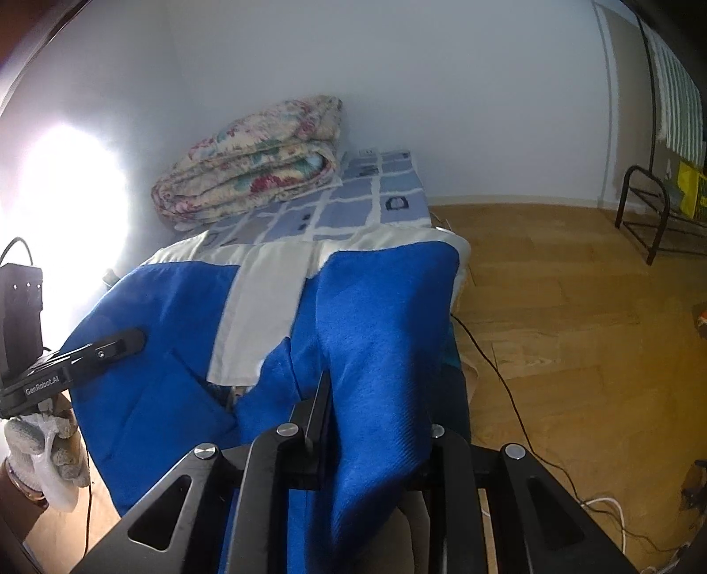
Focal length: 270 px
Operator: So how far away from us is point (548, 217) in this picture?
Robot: 99.9 cm.
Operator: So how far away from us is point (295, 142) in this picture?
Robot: 68.7 cm.
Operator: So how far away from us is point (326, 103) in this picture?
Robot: 76.2 cm.
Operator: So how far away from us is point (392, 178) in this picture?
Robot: 76.3 cm.
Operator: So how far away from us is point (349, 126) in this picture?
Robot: 100.9 cm.
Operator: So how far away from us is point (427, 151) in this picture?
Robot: 106.0 cm.
